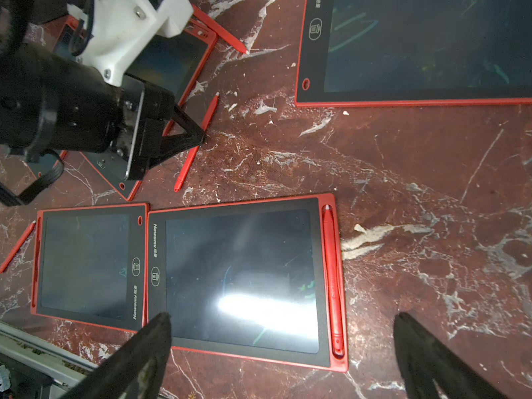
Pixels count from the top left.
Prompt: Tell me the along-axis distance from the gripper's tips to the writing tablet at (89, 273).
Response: Something like 0.160 meters.

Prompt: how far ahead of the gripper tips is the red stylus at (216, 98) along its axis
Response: 0.214 meters forward.

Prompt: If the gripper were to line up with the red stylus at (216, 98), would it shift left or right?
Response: Left, no doubt.

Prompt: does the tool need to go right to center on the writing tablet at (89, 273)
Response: No

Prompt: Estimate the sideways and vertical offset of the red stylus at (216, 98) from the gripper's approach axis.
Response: Move 0.076 meters left and 0.066 meters up.

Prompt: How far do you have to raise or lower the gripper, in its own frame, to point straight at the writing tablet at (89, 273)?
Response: Move 0.131 meters down.

